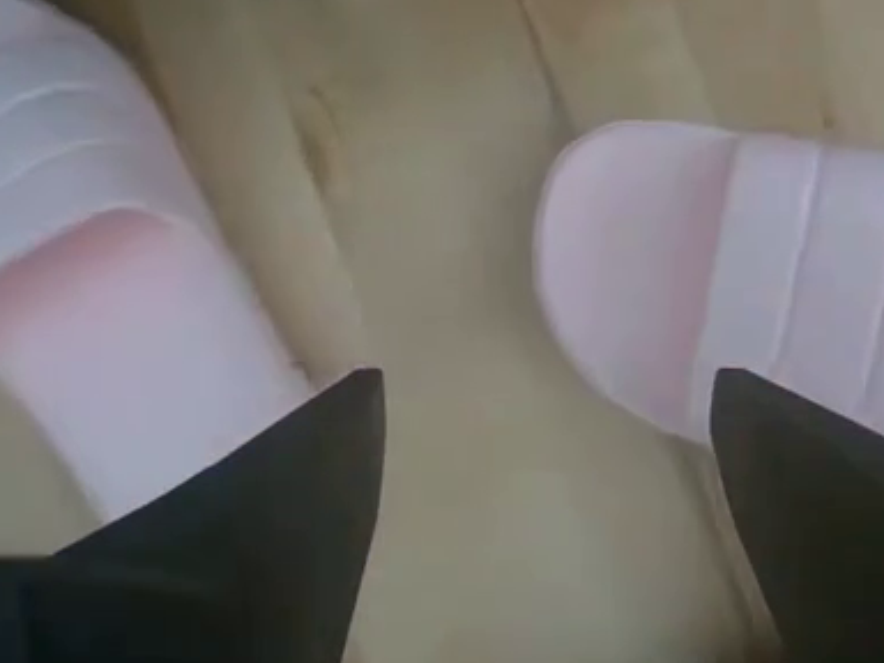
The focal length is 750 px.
1. Laying a cloth over one half of the frame, right or left, which half leaves the pale pink slide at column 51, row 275 uncovered?
right
2. Suppose two copies of the pale pink slide slid sideways at the same speed in opposite directions. Which way, left or right, is the one that exits the photo first going?
left
